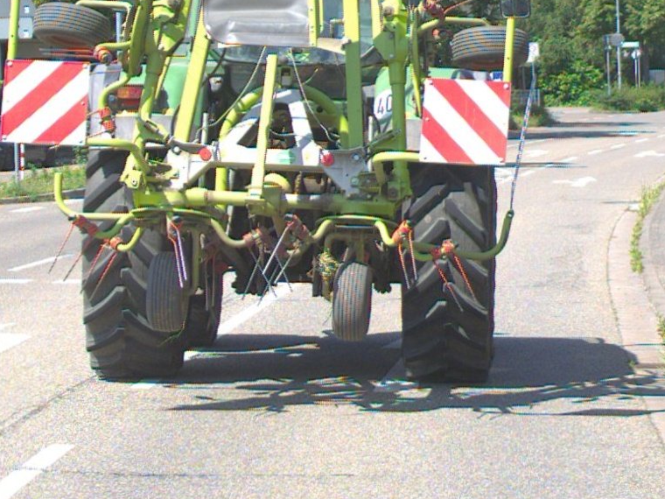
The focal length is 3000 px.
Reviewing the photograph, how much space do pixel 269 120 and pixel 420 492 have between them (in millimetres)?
3553

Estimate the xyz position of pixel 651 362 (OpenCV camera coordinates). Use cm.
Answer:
(201, 71, 1888)

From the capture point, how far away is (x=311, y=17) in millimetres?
14360

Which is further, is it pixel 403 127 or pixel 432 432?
pixel 403 127

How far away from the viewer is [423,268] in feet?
55.5

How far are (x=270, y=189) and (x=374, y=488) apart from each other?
2.46 m

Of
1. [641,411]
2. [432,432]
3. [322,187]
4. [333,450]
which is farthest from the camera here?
[322,187]

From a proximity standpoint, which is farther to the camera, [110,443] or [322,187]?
[322,187]

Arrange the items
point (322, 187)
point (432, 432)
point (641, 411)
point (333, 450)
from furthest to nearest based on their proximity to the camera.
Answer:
point (322, 187) → point (641, 411) → point (432, 432) → point (333, 450)

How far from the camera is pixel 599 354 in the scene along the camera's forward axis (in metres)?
19.5

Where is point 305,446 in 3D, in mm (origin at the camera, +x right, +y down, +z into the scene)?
(-127, 919, 14090)

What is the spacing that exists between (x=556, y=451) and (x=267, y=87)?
12.4 ft

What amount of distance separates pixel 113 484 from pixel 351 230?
2705 millimetres

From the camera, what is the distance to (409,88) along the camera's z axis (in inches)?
594

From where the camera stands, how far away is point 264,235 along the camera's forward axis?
16.8m

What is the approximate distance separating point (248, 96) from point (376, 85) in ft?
6.39

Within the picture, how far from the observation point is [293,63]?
15.0 metres

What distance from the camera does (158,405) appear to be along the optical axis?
1602 cm

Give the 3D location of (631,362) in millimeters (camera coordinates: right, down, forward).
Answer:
(1887, 708, 18923)

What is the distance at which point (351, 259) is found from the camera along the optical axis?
14.9 m

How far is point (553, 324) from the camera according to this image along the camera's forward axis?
21.9m

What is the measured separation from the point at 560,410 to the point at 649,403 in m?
0.61
